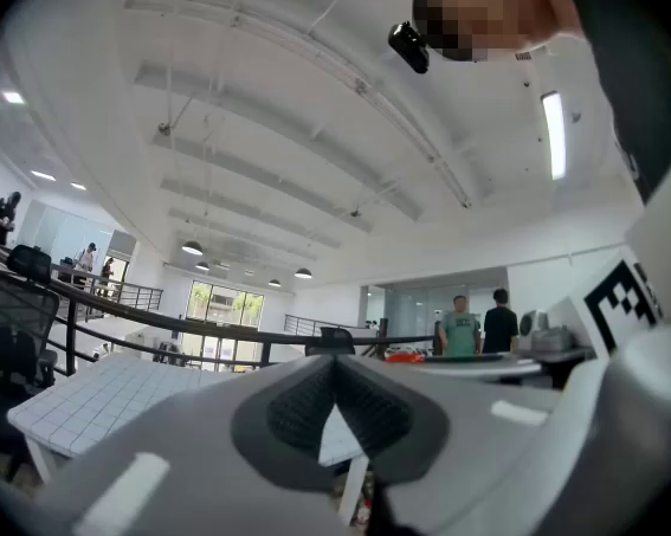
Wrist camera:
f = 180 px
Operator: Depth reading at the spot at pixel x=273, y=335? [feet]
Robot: 3.9 ft.
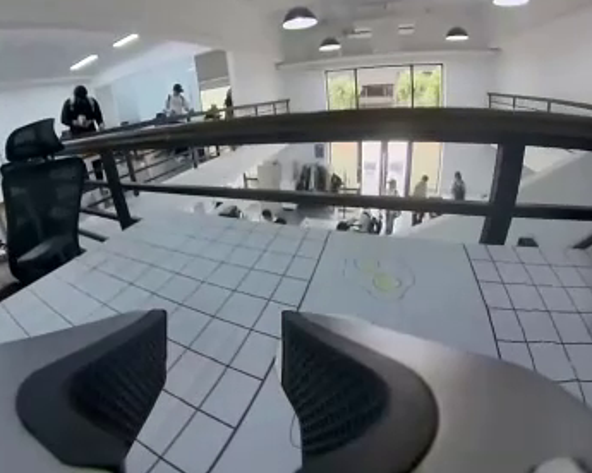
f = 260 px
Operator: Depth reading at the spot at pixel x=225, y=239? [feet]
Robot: 2.0 ft.
